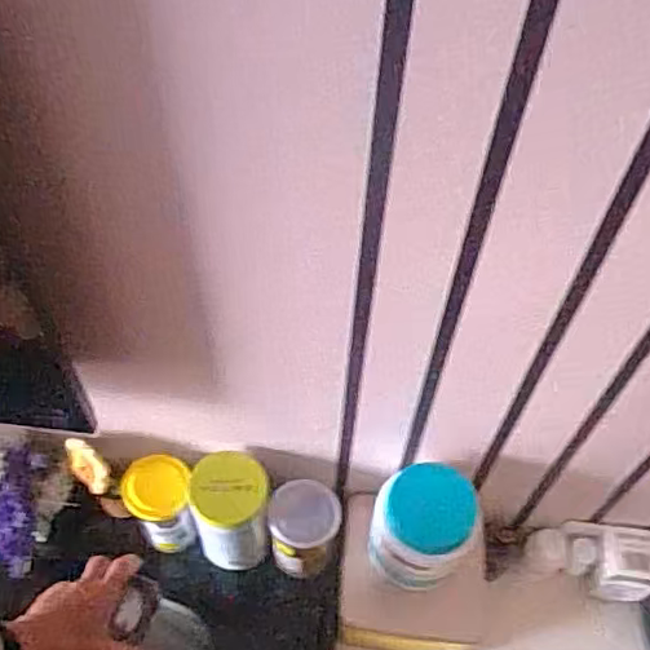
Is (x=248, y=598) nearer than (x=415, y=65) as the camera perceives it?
No

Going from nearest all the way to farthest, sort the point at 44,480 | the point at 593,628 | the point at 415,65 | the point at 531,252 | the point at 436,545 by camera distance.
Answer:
the point at 415,65
the point at 531,252
the point at 436,545
the point at 44,480
the point at 593,628

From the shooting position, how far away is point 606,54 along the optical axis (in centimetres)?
47.2

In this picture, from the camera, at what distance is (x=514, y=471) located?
0.881m

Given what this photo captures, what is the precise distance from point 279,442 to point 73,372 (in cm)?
27.8

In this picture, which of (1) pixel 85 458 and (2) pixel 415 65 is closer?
(2) pixel 415 65

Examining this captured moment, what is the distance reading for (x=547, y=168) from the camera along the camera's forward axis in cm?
54.5

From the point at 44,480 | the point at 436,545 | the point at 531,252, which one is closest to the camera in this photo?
the point at 531,252

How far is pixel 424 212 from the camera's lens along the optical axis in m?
0.641

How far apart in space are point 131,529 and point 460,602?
0.483 m

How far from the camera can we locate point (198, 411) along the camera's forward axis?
0.857 m

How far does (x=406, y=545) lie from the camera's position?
0.824 metres

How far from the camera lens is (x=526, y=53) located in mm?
474

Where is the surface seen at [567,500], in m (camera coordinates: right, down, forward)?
(0.306, 0.227, 0.944)

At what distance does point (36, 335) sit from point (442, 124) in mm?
434

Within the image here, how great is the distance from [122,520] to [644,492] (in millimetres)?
701

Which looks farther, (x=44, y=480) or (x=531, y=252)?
(x=44, y=480)

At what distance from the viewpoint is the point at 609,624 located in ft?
3.300

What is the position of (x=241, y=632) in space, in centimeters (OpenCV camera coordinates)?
(-11.4, 41.4, 93.8)

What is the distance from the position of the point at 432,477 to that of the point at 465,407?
0.289 feet

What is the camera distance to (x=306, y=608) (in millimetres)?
956

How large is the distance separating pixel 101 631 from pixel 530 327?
490 millimetres

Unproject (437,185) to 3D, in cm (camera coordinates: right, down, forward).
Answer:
(8.9, -11.2, 61.7)
